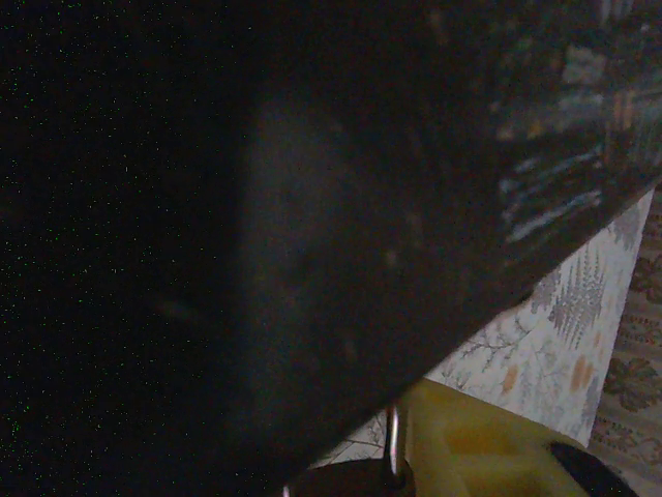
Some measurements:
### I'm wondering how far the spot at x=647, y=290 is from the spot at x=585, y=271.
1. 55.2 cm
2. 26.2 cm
2

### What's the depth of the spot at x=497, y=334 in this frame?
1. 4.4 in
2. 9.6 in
2

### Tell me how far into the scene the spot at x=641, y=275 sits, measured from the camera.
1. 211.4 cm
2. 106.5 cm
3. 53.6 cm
3

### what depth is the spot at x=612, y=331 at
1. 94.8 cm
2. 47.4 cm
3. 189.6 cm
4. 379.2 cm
2

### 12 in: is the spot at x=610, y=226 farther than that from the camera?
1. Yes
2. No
1

